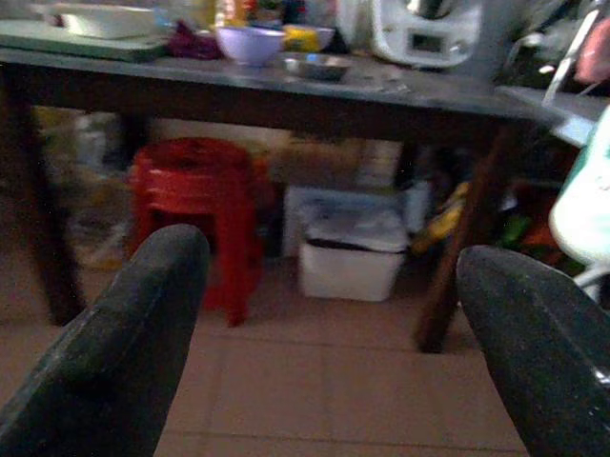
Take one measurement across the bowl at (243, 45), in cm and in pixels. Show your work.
Physical size ≈ 12.6 cm
Opposite edges: (218, 43), (280, 50)
Apparent size = sqrt((280 - 218)^2 + (50 - 43)^2) = 62 px
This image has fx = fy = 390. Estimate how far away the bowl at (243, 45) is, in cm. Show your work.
Depth = focal length * physical size / apparent size = 390 * 12.6 / 62 = 79.3 cm
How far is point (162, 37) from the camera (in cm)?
87.0
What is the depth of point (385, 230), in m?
1.185
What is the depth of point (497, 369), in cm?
8.1
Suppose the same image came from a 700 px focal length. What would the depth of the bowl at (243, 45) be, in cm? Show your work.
Depth = focal length * physical size / apparent size = 700 * 12.6 / 62 = 142.3 cm
